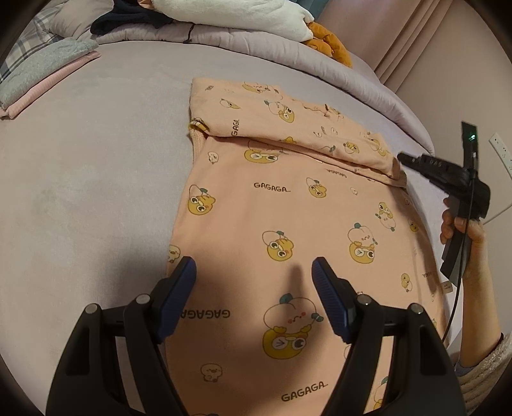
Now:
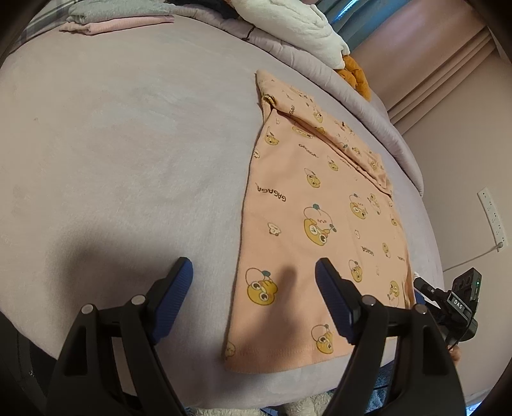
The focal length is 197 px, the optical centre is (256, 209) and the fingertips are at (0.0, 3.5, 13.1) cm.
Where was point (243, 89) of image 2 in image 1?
[166, 122]
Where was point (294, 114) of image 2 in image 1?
[241, 134]
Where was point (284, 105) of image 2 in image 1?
[222, 125]
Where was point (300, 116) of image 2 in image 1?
[250, 134]
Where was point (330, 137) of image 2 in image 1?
[307, 145]
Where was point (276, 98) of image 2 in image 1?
[207, 120]
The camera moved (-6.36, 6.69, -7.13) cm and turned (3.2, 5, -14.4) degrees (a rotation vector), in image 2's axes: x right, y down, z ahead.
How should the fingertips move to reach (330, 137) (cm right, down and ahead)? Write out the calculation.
In image 1: (307, 145)
Lens distortion: too large to triangulate
Estimated depth ≈ 27.2 cm
Right of the camera ≈ 11.3 cm
Down from the camera ≈ -11.0 cm
From the fingertips = (right, down, depth) - fingertips = (11.3, -11.0, 27.2) - (0.0, 3.5, 13.1) = (11.3, -14.5, 14.1) cm
Between the fingers? no
